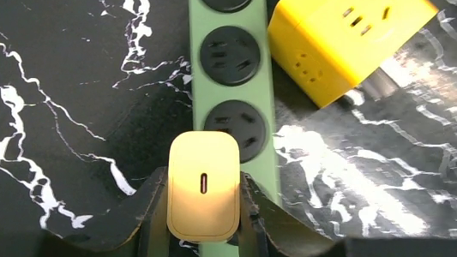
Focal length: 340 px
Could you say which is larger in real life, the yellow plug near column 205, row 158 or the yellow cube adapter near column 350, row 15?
The yellow cube adapter
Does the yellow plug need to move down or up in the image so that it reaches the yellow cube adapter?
Up
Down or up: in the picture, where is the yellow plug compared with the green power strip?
Down
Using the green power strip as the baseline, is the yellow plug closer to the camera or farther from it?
Closer
